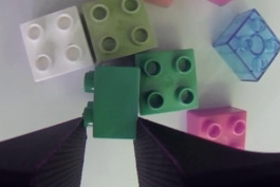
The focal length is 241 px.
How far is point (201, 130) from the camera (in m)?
0.117
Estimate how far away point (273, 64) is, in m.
0.140
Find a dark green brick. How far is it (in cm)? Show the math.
Pixel: (114, 97)
Opposite edges: (111, 137), (115, 65)
Size in the image = sqrt((115 - 111)^2 + (137 - 65)^2) = 72 px
Physical size: about 3.1 cm
Distance = focal length * physical size / size in the image = 241 * 3.1 / 72 = 10.4 cm
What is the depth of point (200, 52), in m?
0.139
